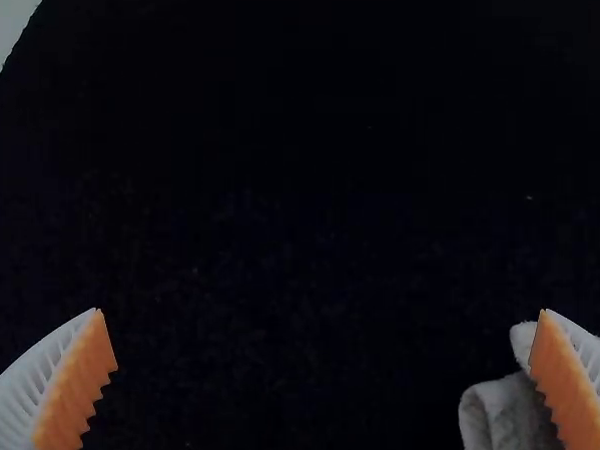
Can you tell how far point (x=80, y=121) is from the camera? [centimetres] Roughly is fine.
28 centimetres
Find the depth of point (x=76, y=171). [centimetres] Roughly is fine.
26 centimetres
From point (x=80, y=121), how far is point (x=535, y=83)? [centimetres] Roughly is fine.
29 centimetres
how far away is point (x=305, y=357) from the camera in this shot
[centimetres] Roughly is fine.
22 centimetres
